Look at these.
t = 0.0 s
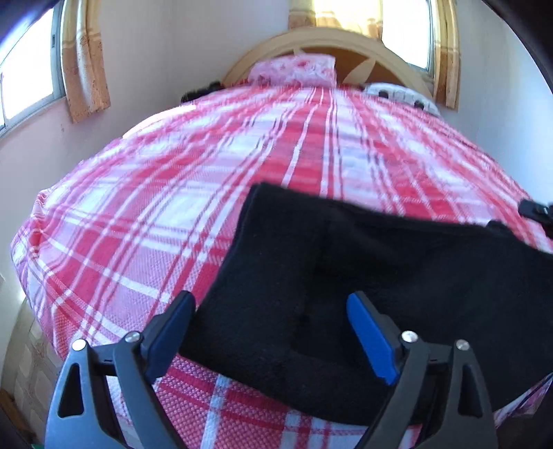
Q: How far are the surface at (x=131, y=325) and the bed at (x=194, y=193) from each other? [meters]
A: approx. 0.137 m
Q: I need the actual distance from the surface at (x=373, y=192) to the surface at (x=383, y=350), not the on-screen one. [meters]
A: approx. 0.183 m
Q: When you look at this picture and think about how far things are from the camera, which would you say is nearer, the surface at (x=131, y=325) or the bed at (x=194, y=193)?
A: the surface at (x=131, y=325)
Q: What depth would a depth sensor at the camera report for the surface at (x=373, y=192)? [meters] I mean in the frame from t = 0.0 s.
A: approx. 0.209 m
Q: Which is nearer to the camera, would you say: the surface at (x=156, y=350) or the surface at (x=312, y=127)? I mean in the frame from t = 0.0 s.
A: the surface at (x=156, y=350)
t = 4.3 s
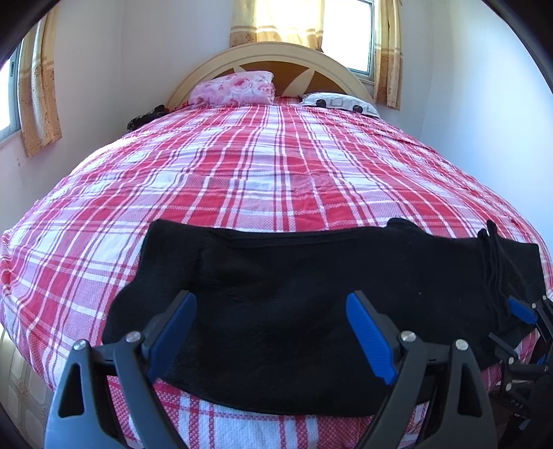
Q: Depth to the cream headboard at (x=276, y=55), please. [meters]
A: approx. 1.213 m
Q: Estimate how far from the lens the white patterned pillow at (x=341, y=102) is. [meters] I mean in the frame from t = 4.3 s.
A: approx. 1.182 m
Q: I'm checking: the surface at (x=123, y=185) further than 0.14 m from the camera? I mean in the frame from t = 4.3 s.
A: yes
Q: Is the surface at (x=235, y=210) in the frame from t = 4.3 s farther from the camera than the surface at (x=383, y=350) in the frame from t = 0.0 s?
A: yes
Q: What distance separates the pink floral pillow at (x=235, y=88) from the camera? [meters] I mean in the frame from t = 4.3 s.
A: approx. 1.039 m
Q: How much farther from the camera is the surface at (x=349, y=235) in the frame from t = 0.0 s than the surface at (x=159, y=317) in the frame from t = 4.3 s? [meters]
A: 0.050 m
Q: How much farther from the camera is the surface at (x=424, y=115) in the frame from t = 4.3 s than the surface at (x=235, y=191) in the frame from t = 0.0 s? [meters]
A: 1.244 m
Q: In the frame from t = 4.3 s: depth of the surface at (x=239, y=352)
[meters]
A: approx. 0.124 m
